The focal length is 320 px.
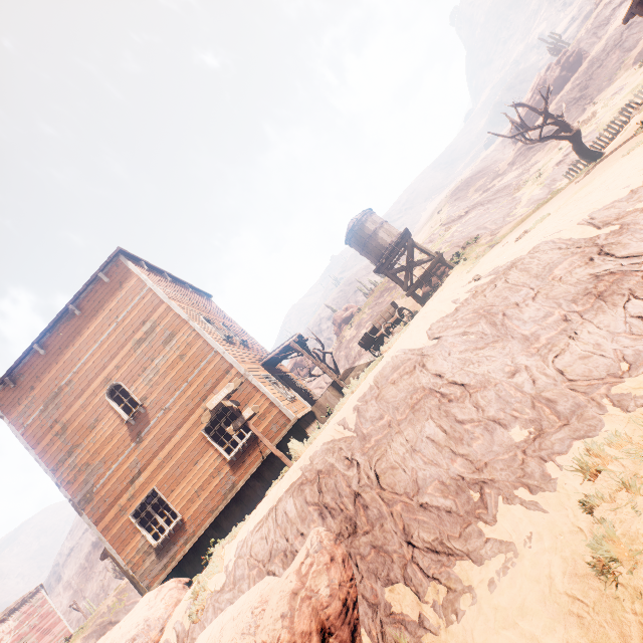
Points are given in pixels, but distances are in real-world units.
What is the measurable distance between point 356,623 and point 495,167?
225 ft

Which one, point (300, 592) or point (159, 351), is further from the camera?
point (159, 351)

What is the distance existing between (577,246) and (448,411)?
333 centimetres

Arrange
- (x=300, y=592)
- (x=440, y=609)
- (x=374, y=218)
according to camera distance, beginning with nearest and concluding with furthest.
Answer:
1. (x=440, y=609)
2. (x=300, y=592)
3. (x=374, y=218)

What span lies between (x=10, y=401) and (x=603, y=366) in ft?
61.6

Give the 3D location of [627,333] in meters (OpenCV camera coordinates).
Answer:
(3.76, 0.14, 3.95)

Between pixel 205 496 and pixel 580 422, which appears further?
pixel 205 496

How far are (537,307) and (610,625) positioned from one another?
372cm

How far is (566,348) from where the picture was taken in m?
4.35

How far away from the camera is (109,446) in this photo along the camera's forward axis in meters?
12.3

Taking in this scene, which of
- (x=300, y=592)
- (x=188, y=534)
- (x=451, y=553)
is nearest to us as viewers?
(x=451, y=553)

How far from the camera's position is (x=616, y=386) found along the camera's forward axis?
3680mm

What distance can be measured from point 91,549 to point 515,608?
277ft

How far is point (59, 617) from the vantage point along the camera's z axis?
1331 inches

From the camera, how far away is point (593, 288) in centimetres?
454

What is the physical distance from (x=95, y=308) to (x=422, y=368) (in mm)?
13557

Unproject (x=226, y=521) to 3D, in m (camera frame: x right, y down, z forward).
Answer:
(-3.38, 7.14, 11.45)

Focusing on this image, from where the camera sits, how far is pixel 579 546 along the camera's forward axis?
3.03 m

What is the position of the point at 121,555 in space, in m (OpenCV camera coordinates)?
(-7.24, 8.44, 11.62)

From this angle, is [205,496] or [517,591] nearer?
[517,591]

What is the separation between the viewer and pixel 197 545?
11.4 meters

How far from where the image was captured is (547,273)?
5.18m

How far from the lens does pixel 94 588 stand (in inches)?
2110
